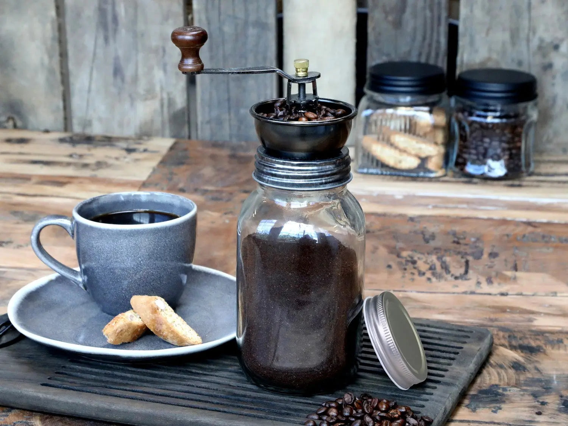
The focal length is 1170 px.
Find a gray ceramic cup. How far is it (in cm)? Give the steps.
Pixel: (127, 248)
Endpoints: (36, 253), (195, 245)
Span in pixels = √((195 − 36)² + (253 − 245)²) = 159 px
Physical span ≈ 12.0 cm
Distance = focal length × physical span ÷ span in pixels = 1170 × 12.0 ÷ 159 = 88.3 cm
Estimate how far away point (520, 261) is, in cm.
109.5
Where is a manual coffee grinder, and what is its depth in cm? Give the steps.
Pixel: (296, 237)
Endpoints: (276, 69), (313, 393)
Span in pixels = √((313 − 276)² + (393 − 69)²) = 326 px
Physical span ≈ 22.6 cm
Distance = focal length × physical span ÷ span in pixels = 1170 × 22.6 ÷ 326 = 81.1 cm
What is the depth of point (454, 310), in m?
0.983
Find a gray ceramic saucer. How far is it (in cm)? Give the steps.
Pixel: (86, 320)
Endpoints: (10, 320), (234, 314)
Span in pixels = √((234 − 10)² + (320 − 314)²) = 224 px
Physical span ≈ 17.3 cm
Distance = focal length × physical span ÷ span in pixels = 1170 × 17.3 ÷ 224 = 90.4 cm
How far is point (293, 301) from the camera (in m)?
0.807
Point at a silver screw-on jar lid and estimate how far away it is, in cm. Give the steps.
Pixel: (395, 340)
Endpoints: (375, 296), (414, 383)
Span in pixels = √((414 − 375)² + (383 − 296)²) = 95 px
Physical span ≈ 6.8 cm
Distance = focal length × physical span ÷ span in pixels = 1170 × 6.8 ÷ 95 = 83.7 cm
